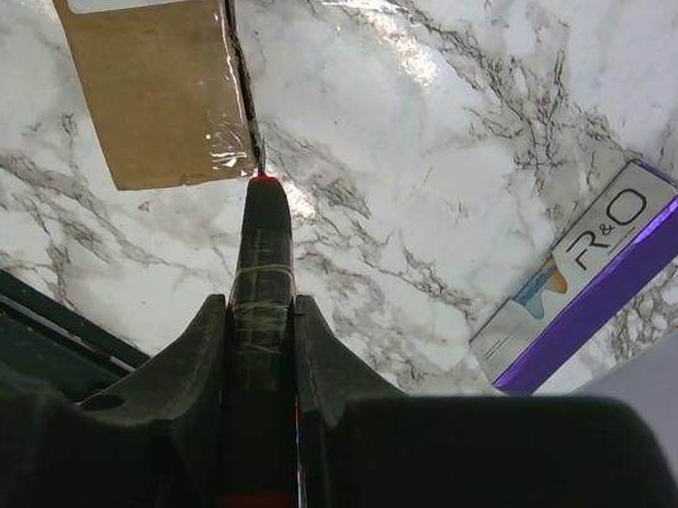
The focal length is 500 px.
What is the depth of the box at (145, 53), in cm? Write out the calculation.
True size ≈ 6.8 cm
Edge pixels: (76, 65), (232, 38)
Size in the image = √((232 − 76)² + (65 − 38)²) = 158 px
Depth = focal length × true size / size in the image = 500 × 6.8 / 158 = 21.5 cm
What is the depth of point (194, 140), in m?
0.23
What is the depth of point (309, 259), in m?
0.37
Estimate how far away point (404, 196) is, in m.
0.34
